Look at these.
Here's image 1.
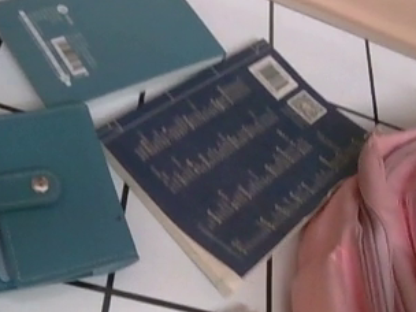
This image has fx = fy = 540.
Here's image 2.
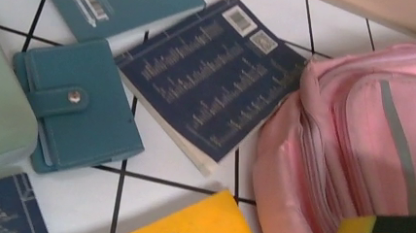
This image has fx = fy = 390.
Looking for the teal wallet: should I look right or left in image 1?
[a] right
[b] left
[b] left

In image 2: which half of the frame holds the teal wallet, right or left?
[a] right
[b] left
[b] left

